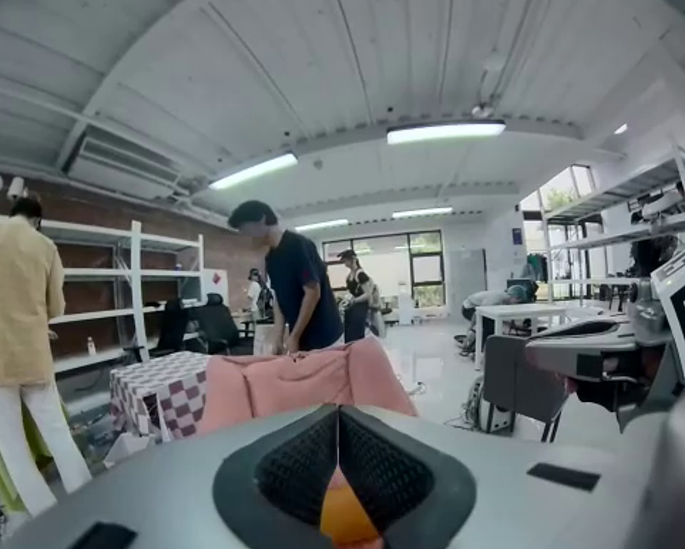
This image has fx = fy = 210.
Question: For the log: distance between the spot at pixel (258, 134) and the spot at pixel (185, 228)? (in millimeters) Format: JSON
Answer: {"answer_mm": 2035}

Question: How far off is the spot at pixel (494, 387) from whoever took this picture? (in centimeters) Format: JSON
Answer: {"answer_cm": 87.2}

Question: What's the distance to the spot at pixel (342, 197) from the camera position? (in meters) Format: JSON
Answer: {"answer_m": 4.315}

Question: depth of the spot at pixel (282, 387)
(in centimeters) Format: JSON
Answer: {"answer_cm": 63.3}

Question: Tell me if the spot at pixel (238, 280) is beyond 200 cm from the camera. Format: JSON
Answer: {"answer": true}

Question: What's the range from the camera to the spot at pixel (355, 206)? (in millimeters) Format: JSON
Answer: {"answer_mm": 4274}

